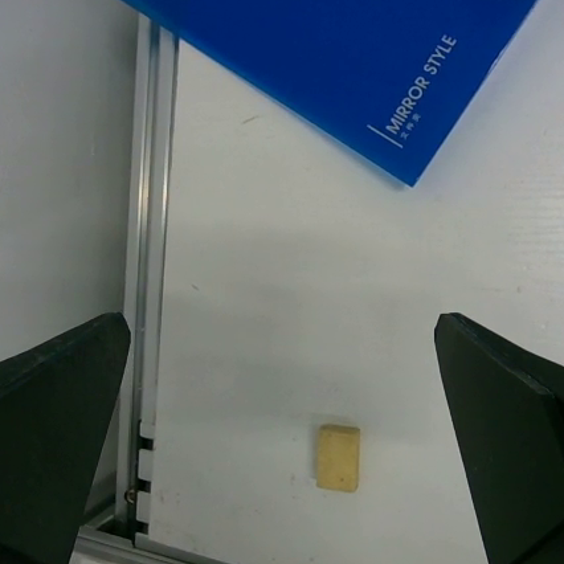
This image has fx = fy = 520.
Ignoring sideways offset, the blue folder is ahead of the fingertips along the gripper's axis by 17.5 cm.
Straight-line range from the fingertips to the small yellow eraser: 15.2 cm.
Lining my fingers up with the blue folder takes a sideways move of 4.4 cm to the right.
